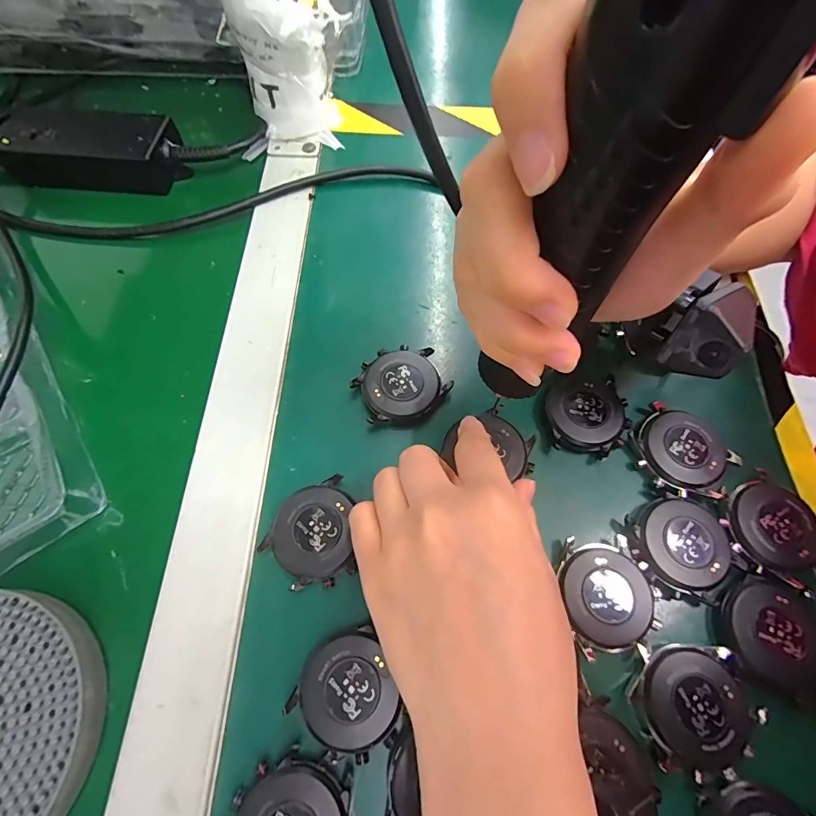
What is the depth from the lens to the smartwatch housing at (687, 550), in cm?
21.4
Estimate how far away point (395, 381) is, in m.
0.244
